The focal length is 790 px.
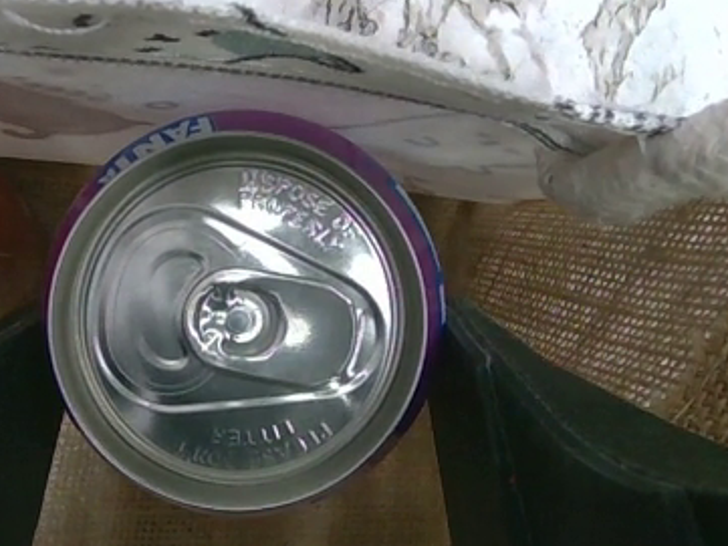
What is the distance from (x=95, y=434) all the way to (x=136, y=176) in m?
0.038

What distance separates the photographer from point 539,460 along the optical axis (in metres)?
0.085

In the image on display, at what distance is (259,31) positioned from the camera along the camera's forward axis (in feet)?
0.259

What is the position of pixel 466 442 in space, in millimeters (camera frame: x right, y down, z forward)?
(15, 25, 119)

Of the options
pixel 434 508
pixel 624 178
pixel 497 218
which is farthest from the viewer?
pixel 434 508

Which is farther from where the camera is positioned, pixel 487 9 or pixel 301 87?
pixel 487 9

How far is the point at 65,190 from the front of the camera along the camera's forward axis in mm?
211

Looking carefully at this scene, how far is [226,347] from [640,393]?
0.215 ft

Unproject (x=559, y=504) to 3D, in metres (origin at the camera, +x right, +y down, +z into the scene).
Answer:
(0.019, 0.022, 0.080)

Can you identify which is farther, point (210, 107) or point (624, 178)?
point (210, 107)

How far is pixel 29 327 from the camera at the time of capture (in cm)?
12.4

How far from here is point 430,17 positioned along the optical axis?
0.248 m

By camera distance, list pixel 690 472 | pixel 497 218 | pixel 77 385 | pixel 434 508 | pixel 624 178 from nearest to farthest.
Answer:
pixel 690 472 → pixel 624 178 → pixel 77 385 → pixel 497 218 → pixel 434 508

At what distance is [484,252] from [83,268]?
0.415 feet

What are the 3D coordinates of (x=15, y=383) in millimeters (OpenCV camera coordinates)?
(-54, 17, 118)

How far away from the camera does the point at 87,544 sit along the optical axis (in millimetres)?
213

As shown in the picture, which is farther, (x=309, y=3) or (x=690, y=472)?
(x=309, y=3)

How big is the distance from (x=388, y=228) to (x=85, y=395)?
0.167ft

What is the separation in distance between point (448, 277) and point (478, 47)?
0.076 metres

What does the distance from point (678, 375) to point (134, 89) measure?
93 millimetres

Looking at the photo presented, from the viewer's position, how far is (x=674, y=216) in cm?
14.9

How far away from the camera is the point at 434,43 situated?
24.9 centimetres

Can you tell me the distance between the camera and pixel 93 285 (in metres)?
0.114
